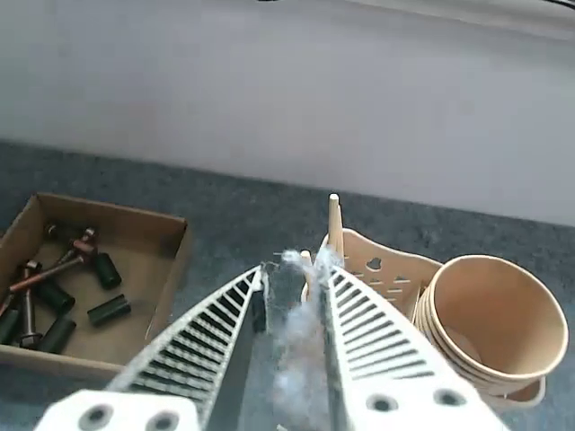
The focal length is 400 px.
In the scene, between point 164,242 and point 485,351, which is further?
point 164,242

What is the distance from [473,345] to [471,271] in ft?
0.24

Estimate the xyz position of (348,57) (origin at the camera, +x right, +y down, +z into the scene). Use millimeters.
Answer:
(56, -146, 377)

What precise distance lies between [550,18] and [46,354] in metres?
0.45

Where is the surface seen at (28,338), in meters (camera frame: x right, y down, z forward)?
(-0.220, 0.106, 0.346)

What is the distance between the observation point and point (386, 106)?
41.3 centimetres

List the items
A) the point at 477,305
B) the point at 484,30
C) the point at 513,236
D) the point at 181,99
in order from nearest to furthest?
the point at 477,305 < the point at 484,30 < the point at 181,99 < the point at 513,236

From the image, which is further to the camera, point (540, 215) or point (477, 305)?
point (540, 215)

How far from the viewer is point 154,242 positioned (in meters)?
0.43

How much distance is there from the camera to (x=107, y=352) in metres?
0.36

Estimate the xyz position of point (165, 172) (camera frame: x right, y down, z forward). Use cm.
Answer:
(-15.2, -5.2, 50.7)

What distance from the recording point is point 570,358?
0.41m

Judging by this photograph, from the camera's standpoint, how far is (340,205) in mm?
504

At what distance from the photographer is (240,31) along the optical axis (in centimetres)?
37.2

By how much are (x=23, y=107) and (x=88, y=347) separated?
0.30 meters

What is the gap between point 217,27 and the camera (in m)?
0.37

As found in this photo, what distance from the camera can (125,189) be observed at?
484mm

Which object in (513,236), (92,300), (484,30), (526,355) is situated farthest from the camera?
(513,236)

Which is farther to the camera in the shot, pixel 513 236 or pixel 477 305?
pixel 513 236

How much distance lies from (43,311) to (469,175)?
46.4 centimetres

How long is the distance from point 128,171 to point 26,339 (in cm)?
22.6

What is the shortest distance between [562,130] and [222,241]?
0.37 m

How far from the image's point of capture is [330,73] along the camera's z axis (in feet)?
1.29
